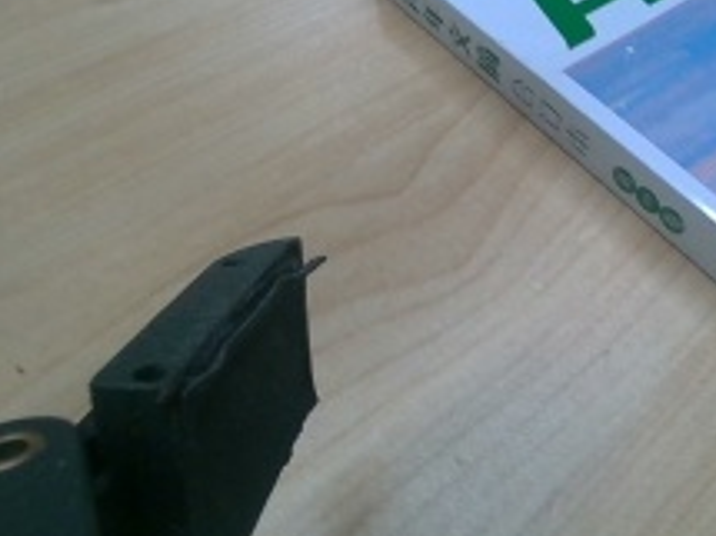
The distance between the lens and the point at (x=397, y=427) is 14.0 centimeters.
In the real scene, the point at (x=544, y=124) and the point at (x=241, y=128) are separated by 7.5 centimeters, point to point.
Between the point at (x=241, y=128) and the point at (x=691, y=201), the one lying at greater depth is the point at (x=241, y=128).
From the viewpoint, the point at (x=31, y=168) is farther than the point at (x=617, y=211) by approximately 2.4 centimeters.
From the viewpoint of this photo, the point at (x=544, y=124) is 17.2 centimeters away.
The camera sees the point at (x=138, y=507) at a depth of 6.5 centimeters.
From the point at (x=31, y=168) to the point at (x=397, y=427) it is 10.9 centimeters.
